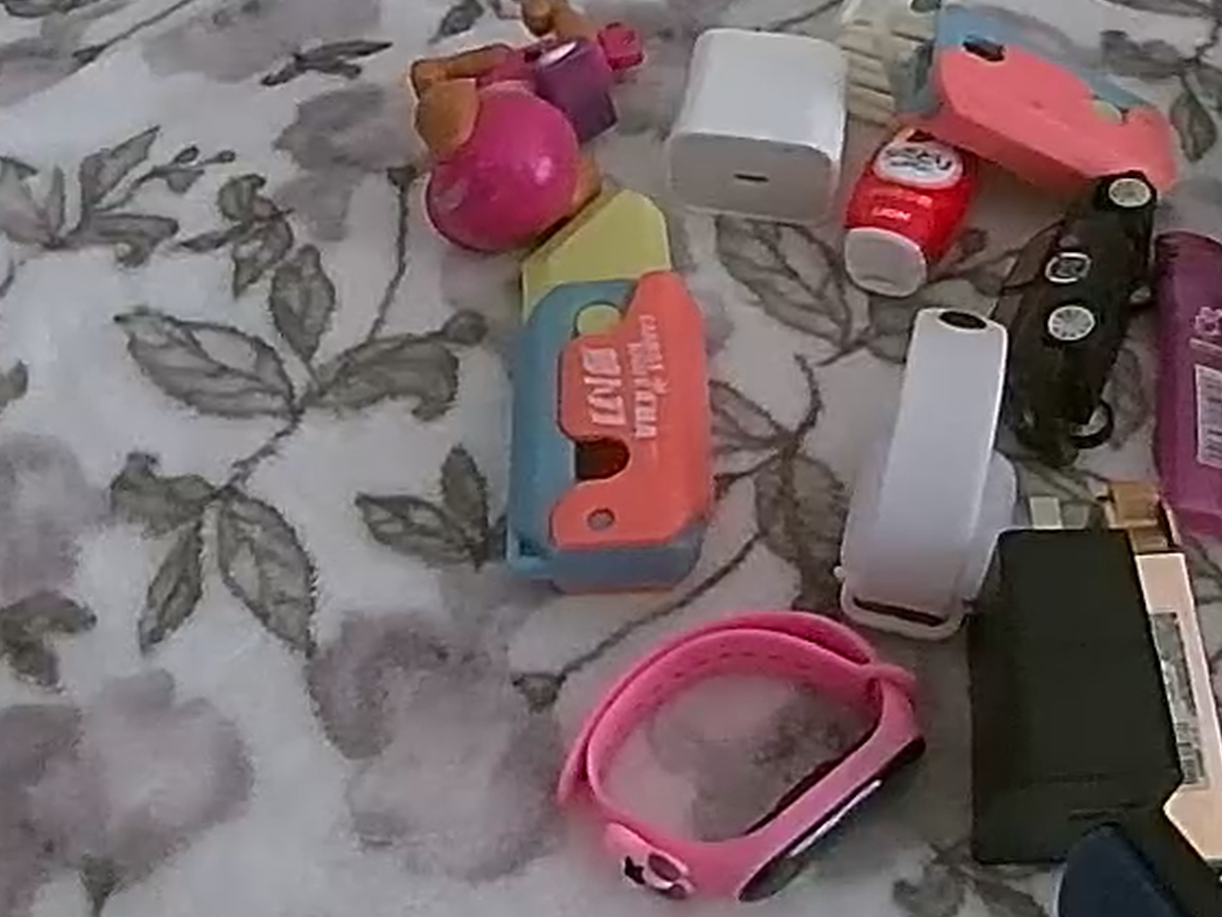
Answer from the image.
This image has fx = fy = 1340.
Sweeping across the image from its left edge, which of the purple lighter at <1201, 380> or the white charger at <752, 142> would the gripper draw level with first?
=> the white charger
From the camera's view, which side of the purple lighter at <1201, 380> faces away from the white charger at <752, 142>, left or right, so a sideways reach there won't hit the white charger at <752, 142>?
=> right
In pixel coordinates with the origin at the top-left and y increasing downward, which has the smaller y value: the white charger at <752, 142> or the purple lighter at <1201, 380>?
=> the white charger
